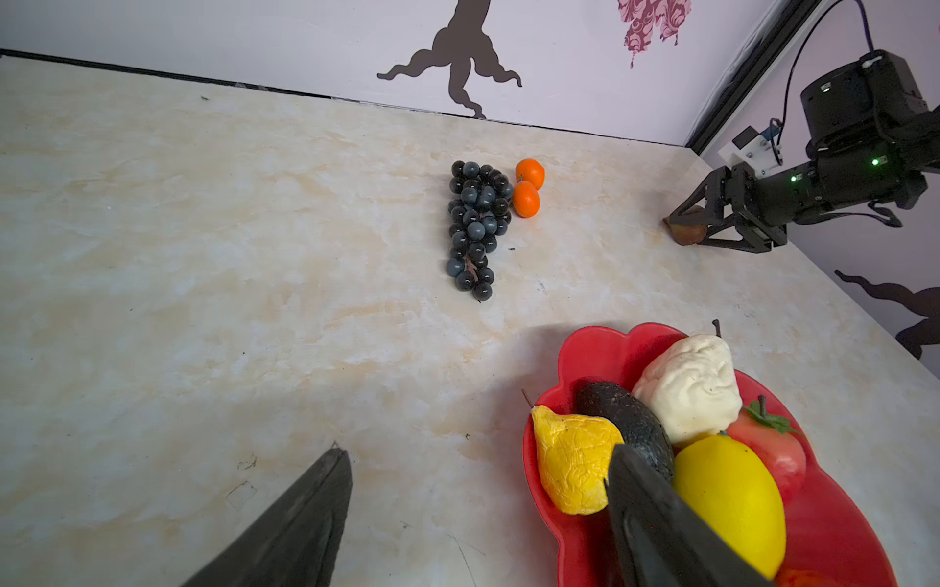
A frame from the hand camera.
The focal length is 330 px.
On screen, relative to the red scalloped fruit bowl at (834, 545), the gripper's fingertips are higher.
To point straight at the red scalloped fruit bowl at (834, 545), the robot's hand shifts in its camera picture down.
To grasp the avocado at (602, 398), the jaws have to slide right.
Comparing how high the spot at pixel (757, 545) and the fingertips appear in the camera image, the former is lower.
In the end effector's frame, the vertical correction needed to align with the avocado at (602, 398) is 9.5 cm down.
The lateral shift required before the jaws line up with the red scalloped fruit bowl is 25.8 cm right.
